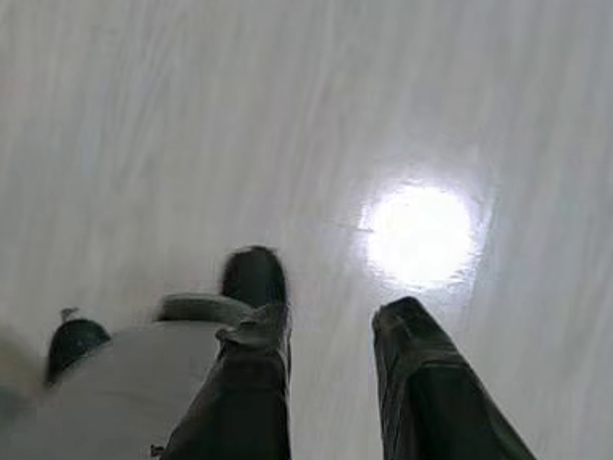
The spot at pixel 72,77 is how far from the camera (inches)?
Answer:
approximately 25.9 in
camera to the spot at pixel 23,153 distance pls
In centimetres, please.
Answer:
approximately 65.2 cm
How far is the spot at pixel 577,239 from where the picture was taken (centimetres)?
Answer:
approximately 64.3 cm
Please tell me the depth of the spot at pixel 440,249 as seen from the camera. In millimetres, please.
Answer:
approximately 647 mm
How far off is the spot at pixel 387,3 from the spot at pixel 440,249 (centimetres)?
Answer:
approximately 25.1 cm
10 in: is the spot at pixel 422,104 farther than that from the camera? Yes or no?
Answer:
yes
